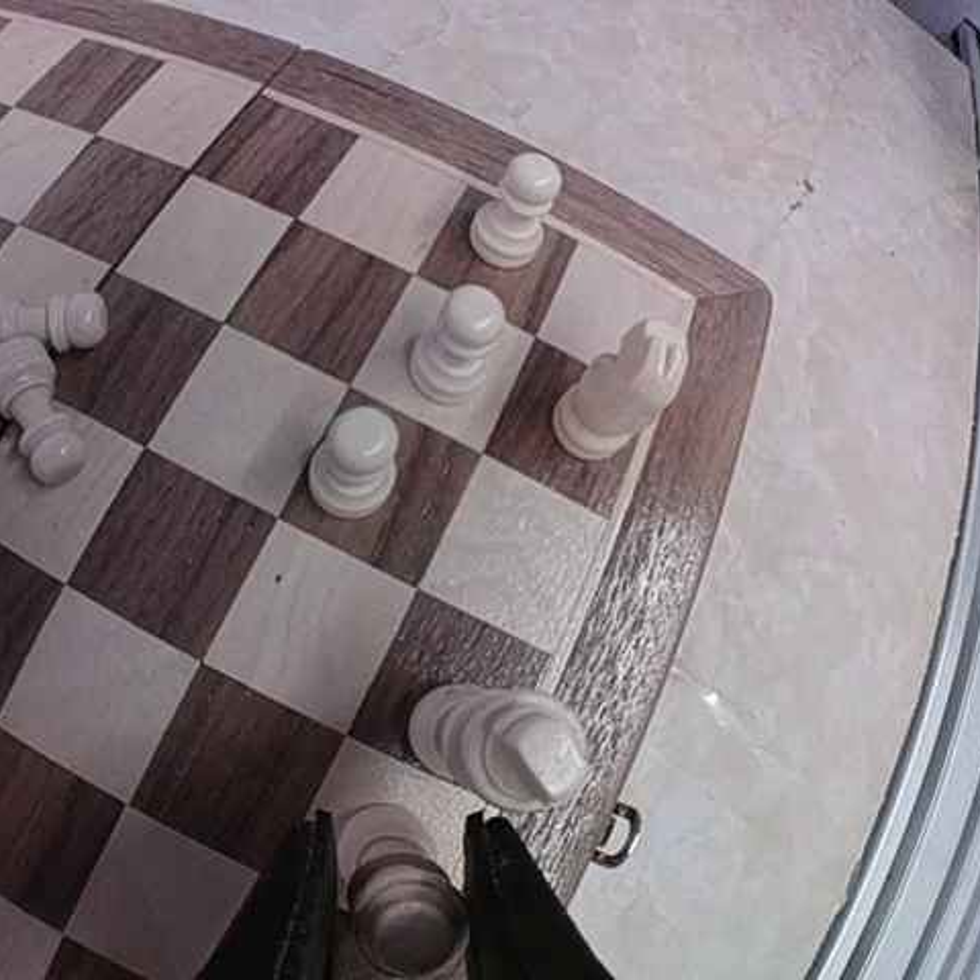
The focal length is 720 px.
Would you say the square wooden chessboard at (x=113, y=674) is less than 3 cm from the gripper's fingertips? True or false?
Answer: false
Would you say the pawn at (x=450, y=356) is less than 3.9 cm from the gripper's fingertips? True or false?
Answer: false
